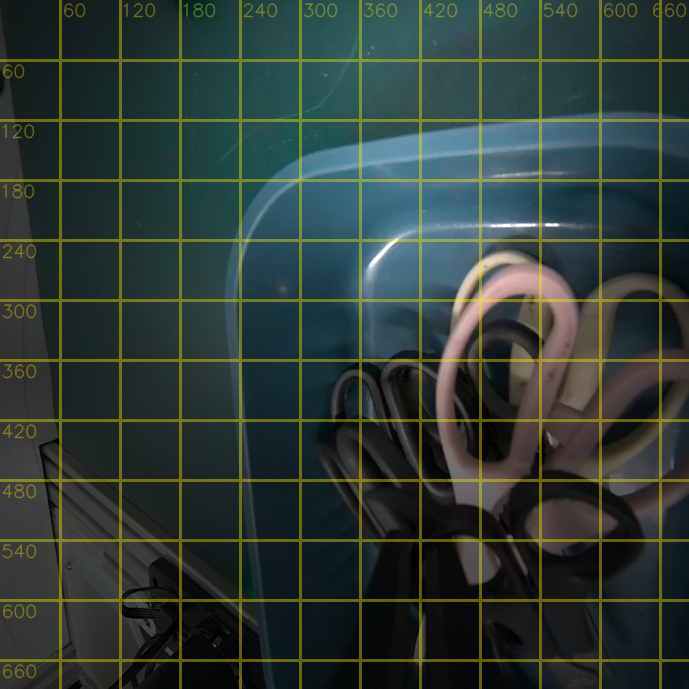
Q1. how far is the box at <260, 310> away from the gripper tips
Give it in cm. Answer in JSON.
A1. {"answer_cm": 9.0}

